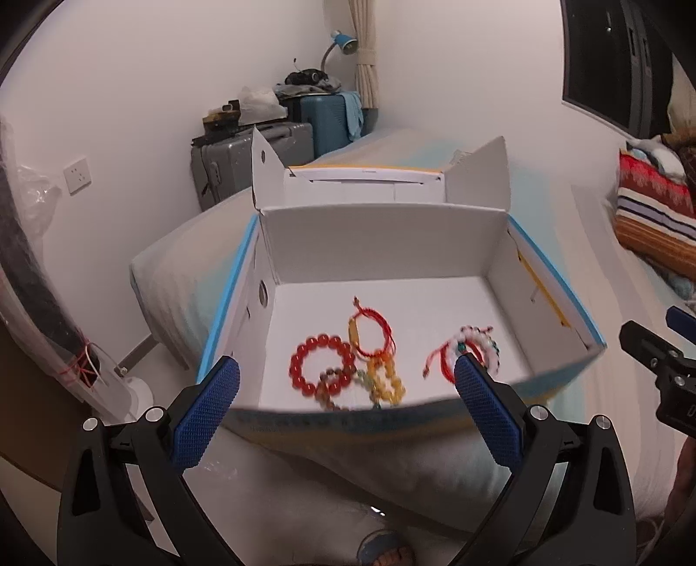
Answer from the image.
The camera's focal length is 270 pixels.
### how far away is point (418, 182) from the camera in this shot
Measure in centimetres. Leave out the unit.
52.1

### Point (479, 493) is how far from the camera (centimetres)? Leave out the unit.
19.2

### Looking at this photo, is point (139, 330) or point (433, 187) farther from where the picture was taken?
point (139, 330)

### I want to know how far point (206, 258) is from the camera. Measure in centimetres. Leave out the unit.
41.4

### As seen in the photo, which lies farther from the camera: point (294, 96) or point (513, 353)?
point (294, 96)

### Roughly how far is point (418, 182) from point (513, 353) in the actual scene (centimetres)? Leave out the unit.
39.1

